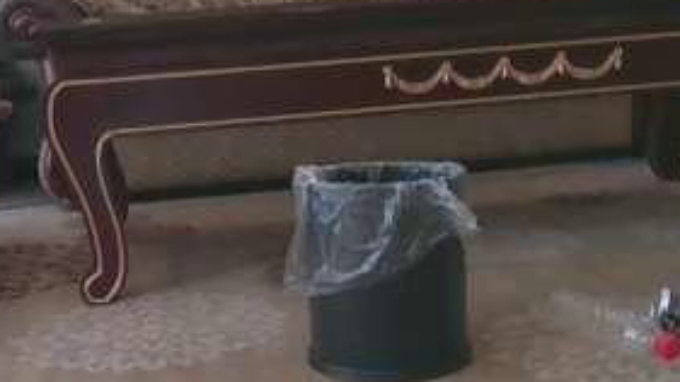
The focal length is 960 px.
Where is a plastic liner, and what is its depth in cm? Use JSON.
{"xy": [369, 216], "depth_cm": 118.5}
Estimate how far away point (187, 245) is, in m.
2.197
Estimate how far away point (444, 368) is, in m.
1.237
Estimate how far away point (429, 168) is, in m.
1.333
